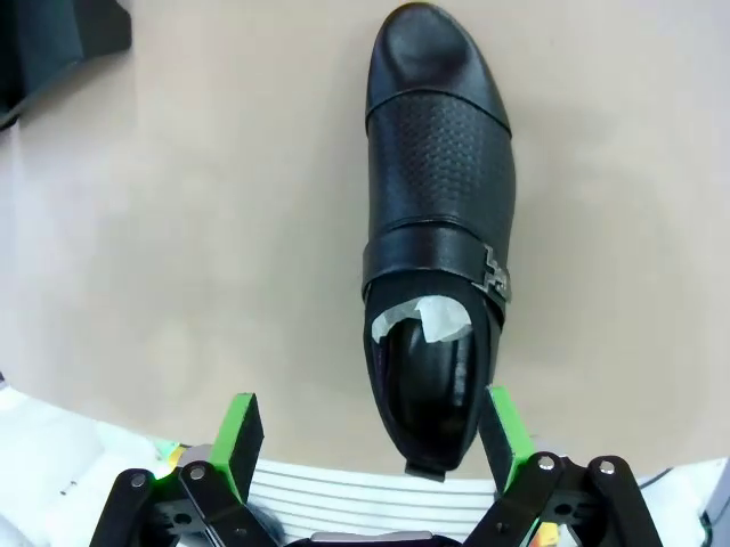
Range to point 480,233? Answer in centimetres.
19.6 cm
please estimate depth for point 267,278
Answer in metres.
0.312 m
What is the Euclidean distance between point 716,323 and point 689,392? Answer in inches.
2.4 in
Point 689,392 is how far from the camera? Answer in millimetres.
251 mm
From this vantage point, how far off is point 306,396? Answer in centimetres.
33.6 cm
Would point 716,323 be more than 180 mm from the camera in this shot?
yes
